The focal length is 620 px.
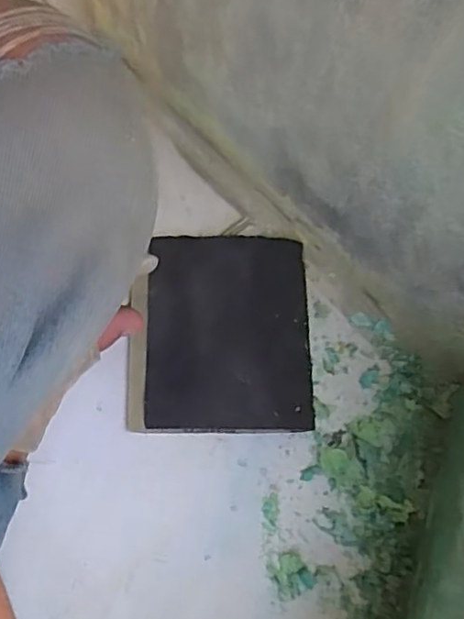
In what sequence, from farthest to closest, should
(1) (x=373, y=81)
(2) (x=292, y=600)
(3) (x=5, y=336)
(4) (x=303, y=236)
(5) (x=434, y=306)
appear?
(4) (x=303, y=236), (5) (x=434, y=306), (2) (x=292, y=600), (1) (x=373, y=81), (3) (x=5, y=336)

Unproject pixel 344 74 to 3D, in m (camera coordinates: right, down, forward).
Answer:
(0.056, -0.118, 0.336)

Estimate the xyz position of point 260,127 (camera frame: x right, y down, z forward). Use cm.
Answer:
(1.7, -11.6, 41.7)

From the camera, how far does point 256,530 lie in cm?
37.2

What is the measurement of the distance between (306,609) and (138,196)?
267 mm

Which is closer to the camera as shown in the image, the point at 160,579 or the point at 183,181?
the point at 160,579

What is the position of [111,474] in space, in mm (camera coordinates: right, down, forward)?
(-75, 103, 372)

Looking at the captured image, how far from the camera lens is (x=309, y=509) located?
1.254 feet

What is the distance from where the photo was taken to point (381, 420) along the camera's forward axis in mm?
410

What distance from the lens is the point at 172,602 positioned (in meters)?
0.352

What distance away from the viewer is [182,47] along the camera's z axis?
16.93 inches

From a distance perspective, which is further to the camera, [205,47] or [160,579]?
[205,47]

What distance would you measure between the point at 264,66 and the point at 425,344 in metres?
0.203

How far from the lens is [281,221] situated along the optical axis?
46.4cm

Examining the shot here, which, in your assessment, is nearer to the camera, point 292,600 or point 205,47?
point 292,600

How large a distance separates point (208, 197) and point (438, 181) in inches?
7.24

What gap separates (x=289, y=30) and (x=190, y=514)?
27.6 centimetres

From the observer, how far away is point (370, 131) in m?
0.345

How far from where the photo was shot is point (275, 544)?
14.57 inches

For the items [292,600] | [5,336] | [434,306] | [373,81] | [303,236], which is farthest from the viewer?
[303,236]

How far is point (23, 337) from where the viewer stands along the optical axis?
0.211m

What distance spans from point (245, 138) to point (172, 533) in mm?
267

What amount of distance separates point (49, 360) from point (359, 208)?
23.7 centimetres
